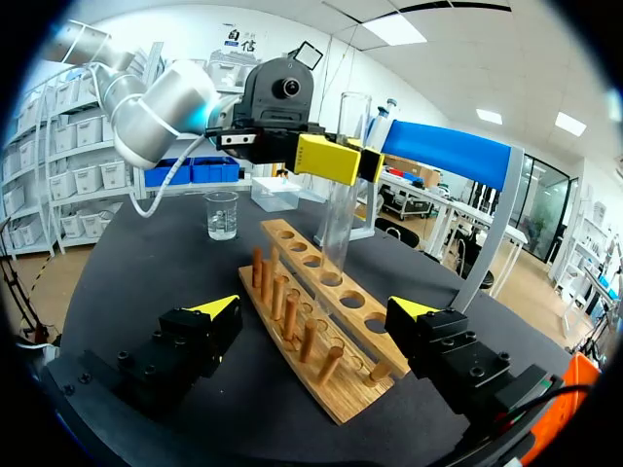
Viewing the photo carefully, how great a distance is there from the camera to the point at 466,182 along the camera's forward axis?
4369mm

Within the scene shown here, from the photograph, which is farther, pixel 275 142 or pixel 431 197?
pixel 431 197

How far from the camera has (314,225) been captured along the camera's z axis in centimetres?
50.5

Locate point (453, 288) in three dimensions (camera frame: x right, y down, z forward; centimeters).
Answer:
(26.8, 12.0, 32.3)

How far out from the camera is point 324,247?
168 mm

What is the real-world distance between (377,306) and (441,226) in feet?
6.336

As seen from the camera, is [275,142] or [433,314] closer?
[433,314]

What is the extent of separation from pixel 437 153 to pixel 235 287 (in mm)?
348

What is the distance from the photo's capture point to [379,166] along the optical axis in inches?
5.12

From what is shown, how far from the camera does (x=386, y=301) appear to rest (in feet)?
0.930

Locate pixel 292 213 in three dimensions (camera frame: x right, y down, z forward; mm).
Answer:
(-62, -37, 551)

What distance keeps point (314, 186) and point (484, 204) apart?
2558 millimetres

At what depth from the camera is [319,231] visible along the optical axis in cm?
41.6

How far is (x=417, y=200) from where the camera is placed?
3210 millimetres

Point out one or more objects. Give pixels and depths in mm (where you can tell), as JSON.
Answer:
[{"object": "small beaker", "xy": [222, 215]}, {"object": "white box", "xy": [274, 191], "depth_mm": 520}, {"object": "tube", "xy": [343, 215], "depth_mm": 151}]

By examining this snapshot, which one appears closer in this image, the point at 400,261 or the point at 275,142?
the point at 275,142

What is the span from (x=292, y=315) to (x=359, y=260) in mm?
239

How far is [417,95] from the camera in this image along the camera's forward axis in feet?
10.764
